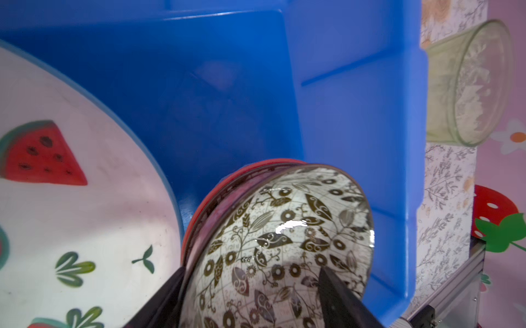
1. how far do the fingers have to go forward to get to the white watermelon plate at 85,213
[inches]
Still 0.9 inches.
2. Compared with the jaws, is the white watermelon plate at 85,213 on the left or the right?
Pretty sure it's left.
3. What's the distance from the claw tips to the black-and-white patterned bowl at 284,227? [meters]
About 0.044 meters straight-line.
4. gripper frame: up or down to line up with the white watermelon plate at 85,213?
Move up.
